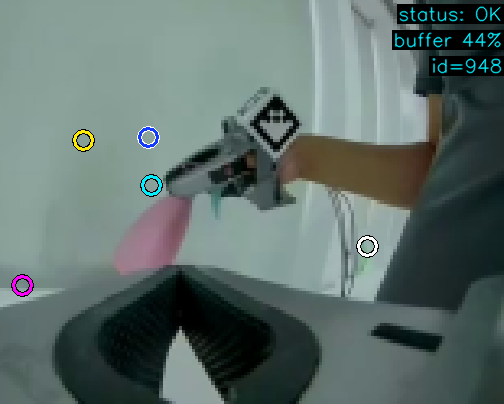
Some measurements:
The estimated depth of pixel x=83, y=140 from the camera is 44.6 centimetres.
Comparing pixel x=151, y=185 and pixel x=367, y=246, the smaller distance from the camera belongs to pixel x=151, y=185.
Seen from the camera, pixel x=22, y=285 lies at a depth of 39.7 centimetres.
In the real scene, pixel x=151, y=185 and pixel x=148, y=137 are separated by 15.0 centimetres, point to point.
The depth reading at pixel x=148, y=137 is 57.7 centimetres.
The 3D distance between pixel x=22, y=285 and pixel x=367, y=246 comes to 227.3 centimetres.
